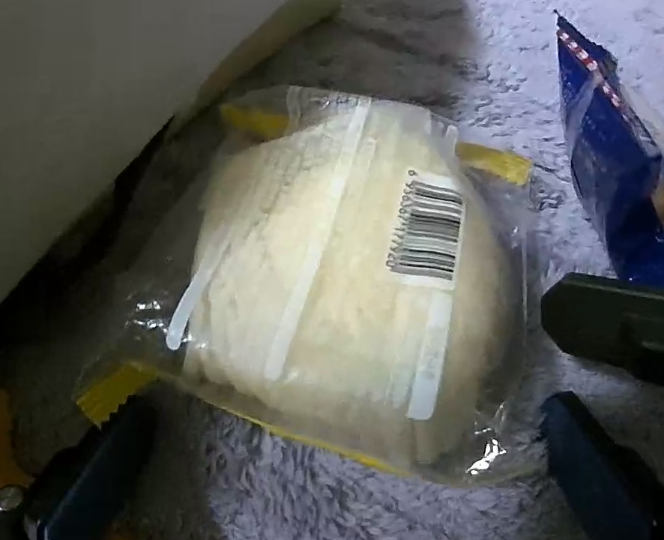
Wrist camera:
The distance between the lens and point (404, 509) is 0.092 m.
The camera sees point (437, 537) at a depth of 0.088 m.
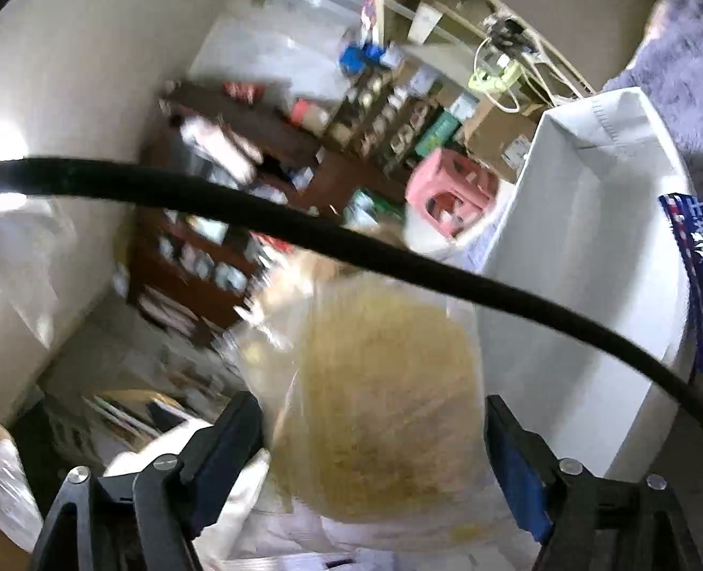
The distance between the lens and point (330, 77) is 2.108 m.
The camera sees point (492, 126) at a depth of 0.987 m.
